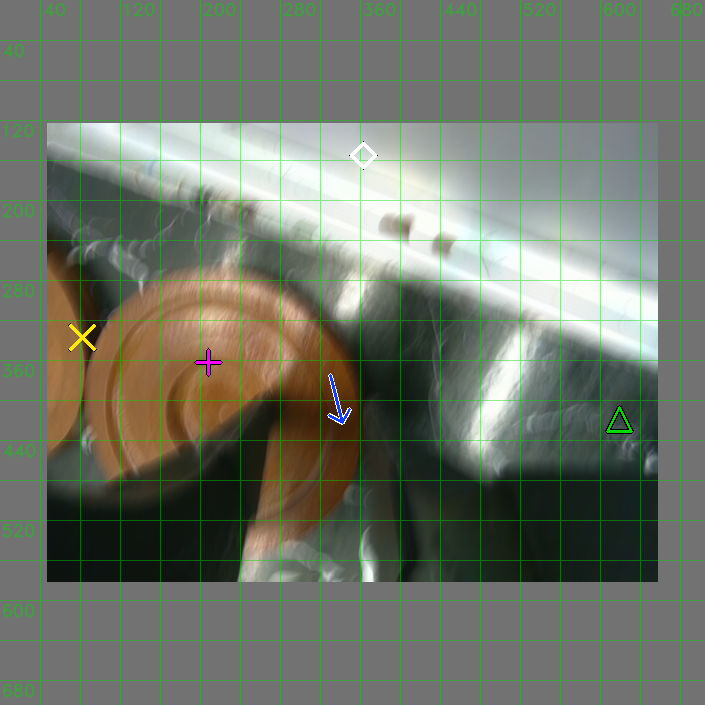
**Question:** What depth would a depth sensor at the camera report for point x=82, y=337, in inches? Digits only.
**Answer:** 6.1

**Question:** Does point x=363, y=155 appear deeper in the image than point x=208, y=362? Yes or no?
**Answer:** Yes.

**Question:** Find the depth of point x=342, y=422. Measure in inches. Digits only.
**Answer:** 5.6

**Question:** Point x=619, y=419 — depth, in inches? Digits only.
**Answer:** 5.6

